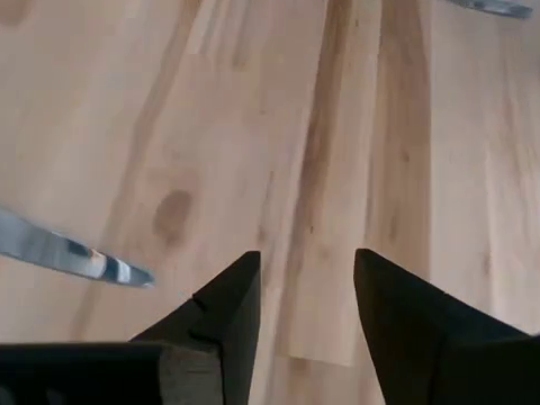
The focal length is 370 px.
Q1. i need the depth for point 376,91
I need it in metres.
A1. approximately 0.257 metres

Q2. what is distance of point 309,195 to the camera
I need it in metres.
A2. approximately 0.219 metres

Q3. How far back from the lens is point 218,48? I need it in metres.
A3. approximately 0.242 metres

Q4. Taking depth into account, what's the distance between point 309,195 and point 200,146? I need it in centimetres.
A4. approximately 7.1 centimetres

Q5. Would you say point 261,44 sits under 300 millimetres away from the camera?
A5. yep

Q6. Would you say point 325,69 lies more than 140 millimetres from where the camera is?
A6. yep

